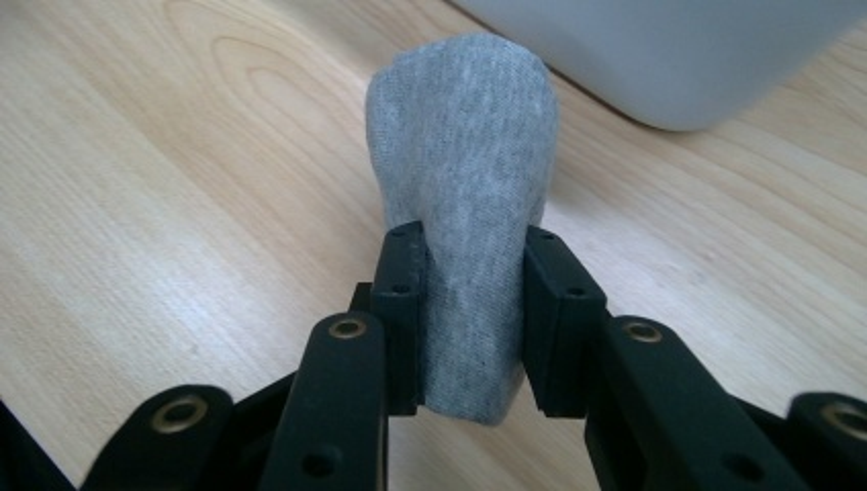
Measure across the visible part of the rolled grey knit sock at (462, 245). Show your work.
Real span ≈ 7.4 cm
Edge pixels: (462, 35), (462, 418)
Apparent span = 418 - 35 = 383 px
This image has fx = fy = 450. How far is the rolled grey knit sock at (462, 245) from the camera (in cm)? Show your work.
Distance = focal length · real span / apparent span = 450 · 7.4 / 383 = 8.7 cm
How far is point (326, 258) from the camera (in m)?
0.154
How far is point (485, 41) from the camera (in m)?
0.087
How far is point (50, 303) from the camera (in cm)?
15.2
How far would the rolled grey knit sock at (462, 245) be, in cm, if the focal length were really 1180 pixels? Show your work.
Distance = focal length · real span / apparent span = 1180 · 7.4 / 383 = 22.8 cm
